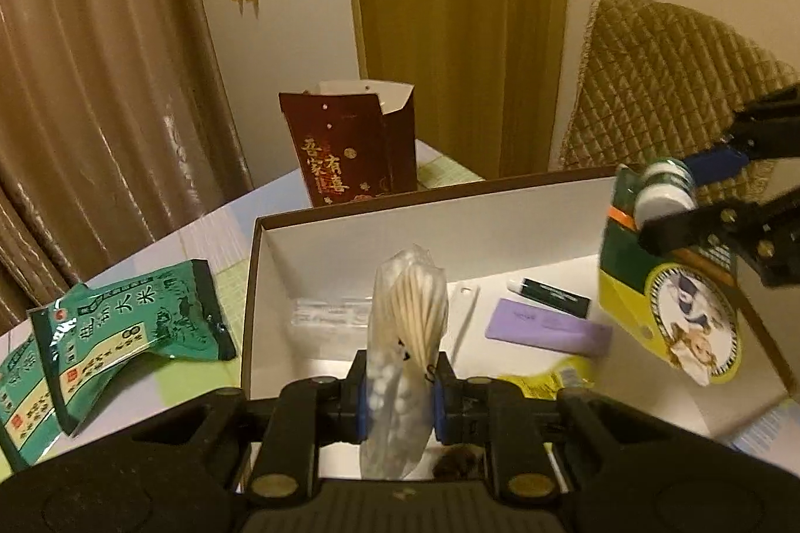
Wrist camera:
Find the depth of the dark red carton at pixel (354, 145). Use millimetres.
426 mm.

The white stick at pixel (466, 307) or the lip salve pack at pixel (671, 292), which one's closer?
The lip salve pack.

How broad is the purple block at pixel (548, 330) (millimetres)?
36 mm.

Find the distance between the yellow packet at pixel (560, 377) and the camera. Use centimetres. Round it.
36 cm.

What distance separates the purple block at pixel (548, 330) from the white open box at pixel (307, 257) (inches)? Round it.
9 in.

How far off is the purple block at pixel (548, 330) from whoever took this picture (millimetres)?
379 mm.

